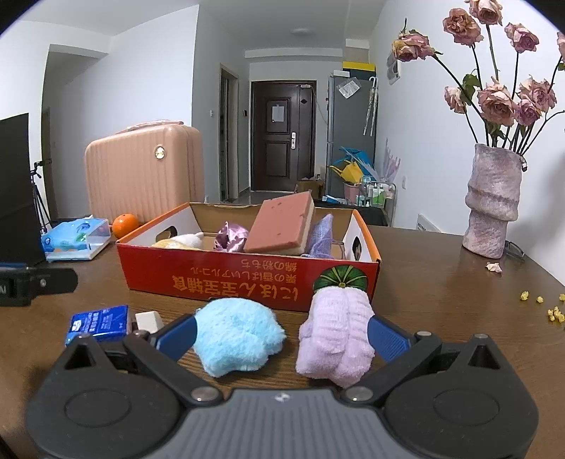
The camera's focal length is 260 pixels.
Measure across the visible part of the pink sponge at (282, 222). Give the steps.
Physical span ≈ 7.3 cm
Endpoints: (254, 220), (310, 224)
Apparent span = √((310 − 254)² + (224 − 220)²) = 56 px
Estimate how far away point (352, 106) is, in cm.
251.6
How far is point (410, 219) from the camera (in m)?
1.537
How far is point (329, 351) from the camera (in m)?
0.175
